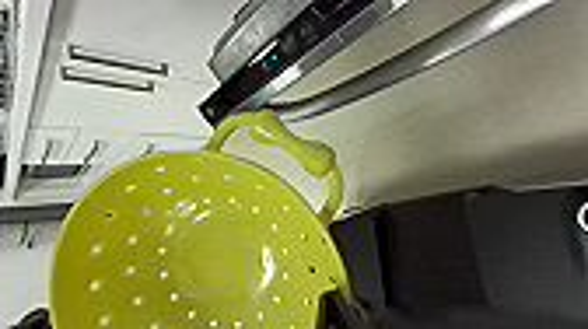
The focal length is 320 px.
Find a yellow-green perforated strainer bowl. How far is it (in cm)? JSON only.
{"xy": [197, 250], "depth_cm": 17.3}
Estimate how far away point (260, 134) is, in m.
0.16
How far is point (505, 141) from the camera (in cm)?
75.7
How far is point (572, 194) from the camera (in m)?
0.45
